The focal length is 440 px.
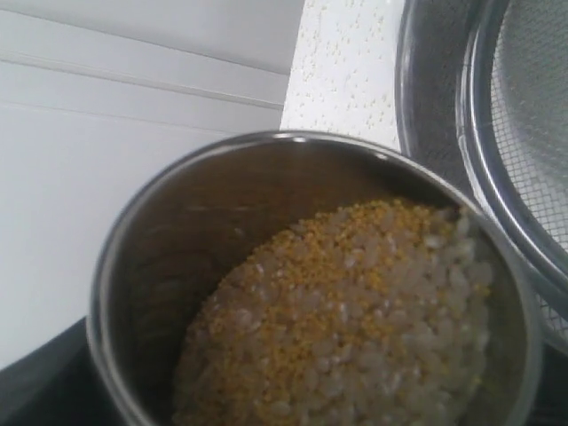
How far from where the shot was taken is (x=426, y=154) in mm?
163

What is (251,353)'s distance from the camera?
3.12 inches

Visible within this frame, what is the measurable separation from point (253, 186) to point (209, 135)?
2.154 ft

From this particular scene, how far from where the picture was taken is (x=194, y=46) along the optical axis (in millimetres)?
692

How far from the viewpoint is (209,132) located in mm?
746

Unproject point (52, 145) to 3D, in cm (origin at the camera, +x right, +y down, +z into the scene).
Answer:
(-32.8, -6.7, 62.9)

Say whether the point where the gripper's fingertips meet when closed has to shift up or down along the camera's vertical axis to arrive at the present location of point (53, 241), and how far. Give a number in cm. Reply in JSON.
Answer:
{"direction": "down", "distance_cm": 4.2}

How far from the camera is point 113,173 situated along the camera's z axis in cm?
68.2

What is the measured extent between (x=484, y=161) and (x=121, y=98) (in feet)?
1.955

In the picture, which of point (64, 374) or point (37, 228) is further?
point (37, 228)

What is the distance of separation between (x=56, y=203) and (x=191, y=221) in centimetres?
63.3

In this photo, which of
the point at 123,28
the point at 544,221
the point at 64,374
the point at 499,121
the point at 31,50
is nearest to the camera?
the point at 64,374

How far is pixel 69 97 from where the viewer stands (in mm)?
622

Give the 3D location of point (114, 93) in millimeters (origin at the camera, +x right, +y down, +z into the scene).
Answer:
(-248, -147, 651)

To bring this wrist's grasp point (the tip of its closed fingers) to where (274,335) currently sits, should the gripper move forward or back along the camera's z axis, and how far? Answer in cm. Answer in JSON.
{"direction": "back", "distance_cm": 3.4}

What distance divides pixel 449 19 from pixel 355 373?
15.5 cm

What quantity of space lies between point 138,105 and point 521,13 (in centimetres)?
58.6

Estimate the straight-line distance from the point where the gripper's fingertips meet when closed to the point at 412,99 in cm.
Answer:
9.4

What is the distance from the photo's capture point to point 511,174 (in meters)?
0.171

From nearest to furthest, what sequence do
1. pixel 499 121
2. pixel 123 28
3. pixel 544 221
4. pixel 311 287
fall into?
pixel 311 287, pixel 544 221, pixel 499 121, pixel 123 28

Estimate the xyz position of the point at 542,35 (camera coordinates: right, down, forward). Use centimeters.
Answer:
(10.6, -6.4, 17.9)

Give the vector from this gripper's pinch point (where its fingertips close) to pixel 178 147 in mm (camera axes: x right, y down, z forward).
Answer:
(-174, -107, 604)

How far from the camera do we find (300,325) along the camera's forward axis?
0.089 metres

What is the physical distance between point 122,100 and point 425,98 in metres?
0.580

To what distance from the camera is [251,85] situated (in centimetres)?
76.3

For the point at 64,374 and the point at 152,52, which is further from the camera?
the point at 152,52
